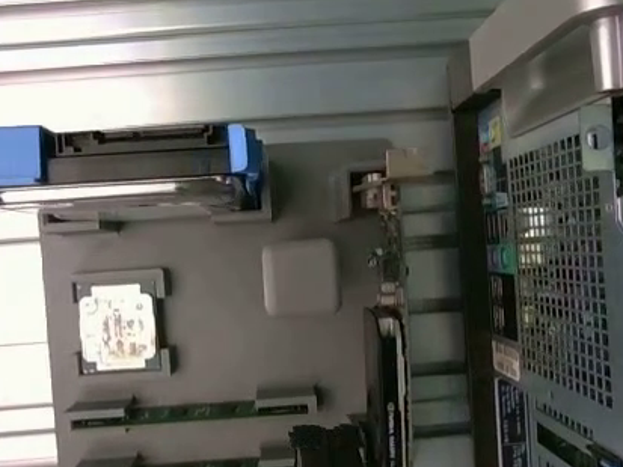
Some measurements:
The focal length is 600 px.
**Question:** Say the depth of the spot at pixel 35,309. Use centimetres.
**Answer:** 35.9 centimetres.

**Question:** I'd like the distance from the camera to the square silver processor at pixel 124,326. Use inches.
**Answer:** 13.4 inches or so.

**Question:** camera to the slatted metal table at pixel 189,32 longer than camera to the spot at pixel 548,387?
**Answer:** Yes.

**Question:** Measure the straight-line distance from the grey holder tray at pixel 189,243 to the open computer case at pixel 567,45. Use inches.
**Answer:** I get 8.9 inches.

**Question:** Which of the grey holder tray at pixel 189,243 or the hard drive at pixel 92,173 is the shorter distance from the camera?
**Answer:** The hard drive is in front.

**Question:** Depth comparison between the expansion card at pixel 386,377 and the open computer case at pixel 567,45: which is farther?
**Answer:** I'd go with the expansion card.

